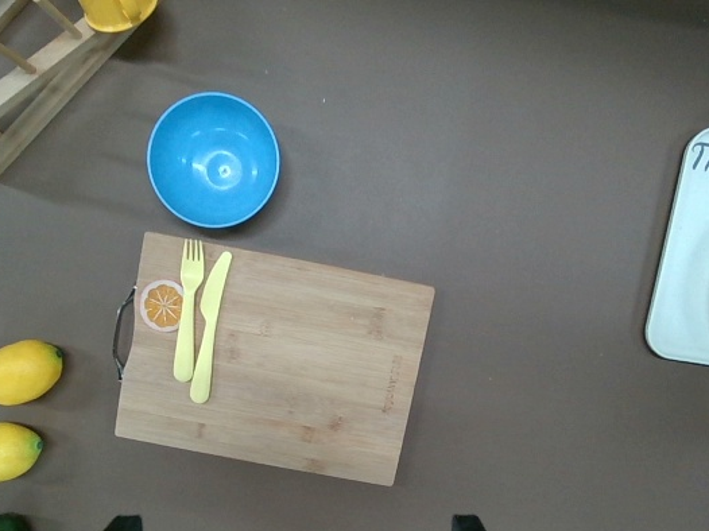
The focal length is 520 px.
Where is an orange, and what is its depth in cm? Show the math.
Location: (161, 302)
Edge pixels: (161, 279), (161, 330)
Size in pixels = 330 - 279 = 51 px
Actual size ≈ 5.7 cm
Depth = focal length * actual size / size in pixels = 520 * 5.7 / 51 = 58.1 cm
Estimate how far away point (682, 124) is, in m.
0.585
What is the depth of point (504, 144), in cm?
58.4
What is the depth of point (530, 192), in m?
0.591
